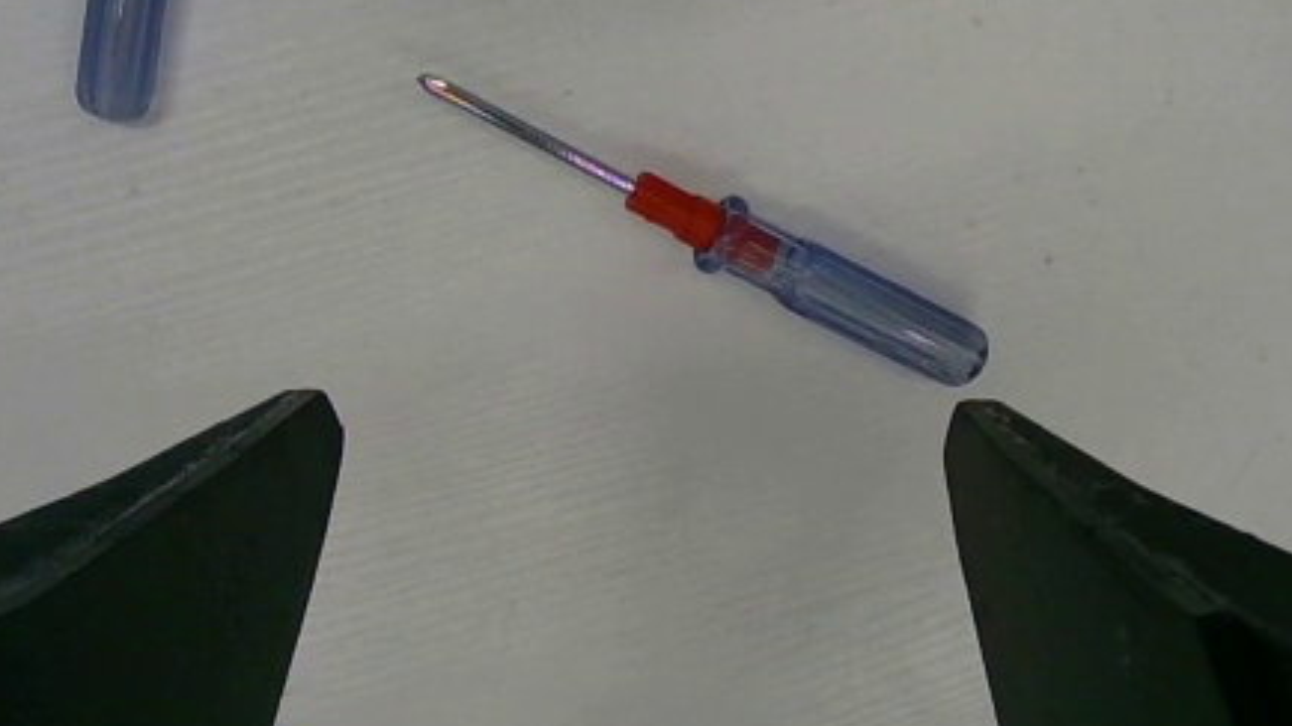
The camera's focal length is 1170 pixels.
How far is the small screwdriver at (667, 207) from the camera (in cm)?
28.8
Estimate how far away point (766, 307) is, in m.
0.30
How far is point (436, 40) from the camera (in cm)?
27.0
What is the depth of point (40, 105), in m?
0.26
